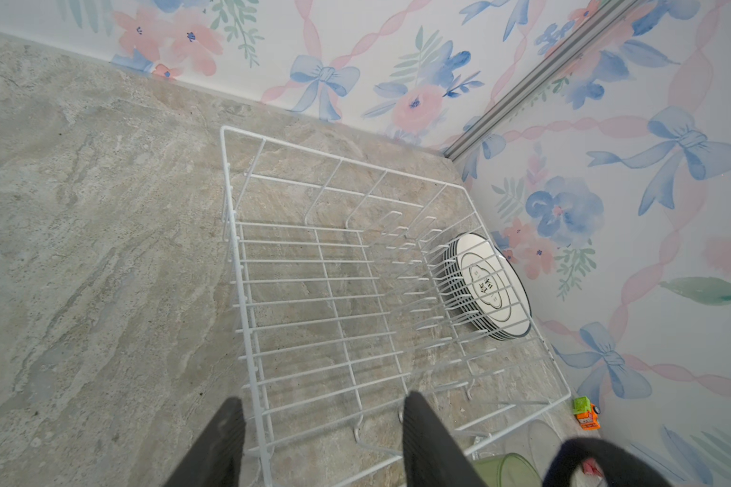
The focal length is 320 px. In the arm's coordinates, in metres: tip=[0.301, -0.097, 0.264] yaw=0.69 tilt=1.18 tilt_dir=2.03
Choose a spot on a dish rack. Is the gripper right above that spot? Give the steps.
Dish rack: at (360, 328)
Where the gripper would land: (168, 466)
Offset right in the image ≈ 0.213 m
Offset up in the image ≈ 0.152 m
Image right, in the arm's axes = (cos(yaw), sin(yaw)) = (cos(0.69), sin(0.69)) = (0.771, 0.637)
Image up, in the arm's axes = (-sin(yaw), cos(yaw)) = (-0.637, 0.771)
Move = offset right * image right + offset up * image up = 0.213 * (0.771, 0.637) + 0.152 * (-0.637, 0.771) = (0.067, 0.253) m
Goal = tip + move = (0.301, -0.097) + (0.067, 0.253) = (0.368, 0.156) m
Length of the move = sqrt(0.067^2 + 0.253^2) = 0.262 m
Lined up (within 0.02 m)? 0.262 >= 0.02, so no
